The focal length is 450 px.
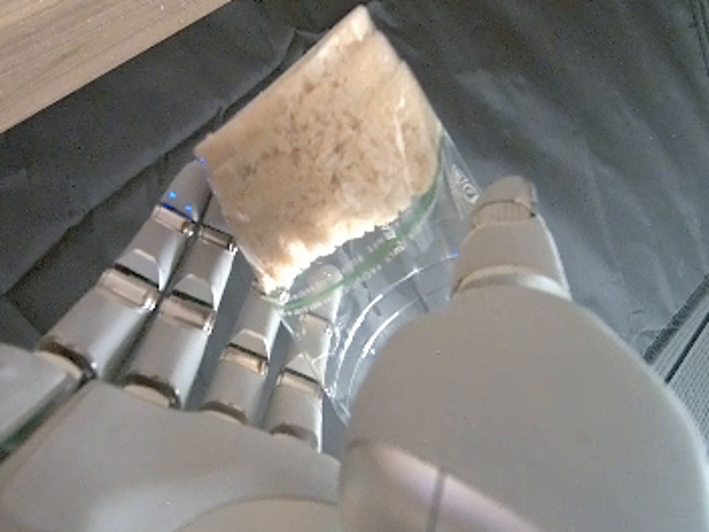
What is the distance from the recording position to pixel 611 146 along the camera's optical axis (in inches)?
34.50

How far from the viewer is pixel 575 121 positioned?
32.18 inches

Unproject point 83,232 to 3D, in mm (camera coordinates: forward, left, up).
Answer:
(404, 267, 31)

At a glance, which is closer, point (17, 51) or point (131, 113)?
point (17, 51)

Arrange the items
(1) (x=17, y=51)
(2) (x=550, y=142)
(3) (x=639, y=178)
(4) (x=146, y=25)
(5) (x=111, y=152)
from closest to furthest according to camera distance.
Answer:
(1) (x=17, y=51) < (4) (x=146, y=25) < (5) (x=111, y=152) < (2) (x=550, y=142) < (3) (x=639, y=178)

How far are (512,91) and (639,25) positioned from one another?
13.19 inches

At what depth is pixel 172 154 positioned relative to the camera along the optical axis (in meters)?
0.451

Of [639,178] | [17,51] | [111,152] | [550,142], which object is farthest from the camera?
[639,178]

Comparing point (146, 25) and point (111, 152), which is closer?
point (146, 25)

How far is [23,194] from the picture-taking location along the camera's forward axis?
375 millimetres

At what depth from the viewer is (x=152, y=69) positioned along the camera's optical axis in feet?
1.435

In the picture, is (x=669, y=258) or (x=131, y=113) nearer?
(x=131, y=113)

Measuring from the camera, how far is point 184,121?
0.457m

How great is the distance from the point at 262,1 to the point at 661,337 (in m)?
0.942

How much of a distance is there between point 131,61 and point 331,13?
245mm

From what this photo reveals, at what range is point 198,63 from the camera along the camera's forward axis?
1.526ft

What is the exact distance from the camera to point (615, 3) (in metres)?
0.868

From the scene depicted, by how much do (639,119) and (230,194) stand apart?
976 mm

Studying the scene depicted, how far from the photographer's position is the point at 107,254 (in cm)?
41.7

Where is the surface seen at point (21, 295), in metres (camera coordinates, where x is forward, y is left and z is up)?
(0.375, 0.316, -0.024)

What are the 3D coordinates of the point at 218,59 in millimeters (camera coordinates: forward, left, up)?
(477, 148, 202)

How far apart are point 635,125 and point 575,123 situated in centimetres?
16.5

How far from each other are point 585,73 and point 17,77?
0.819 meters
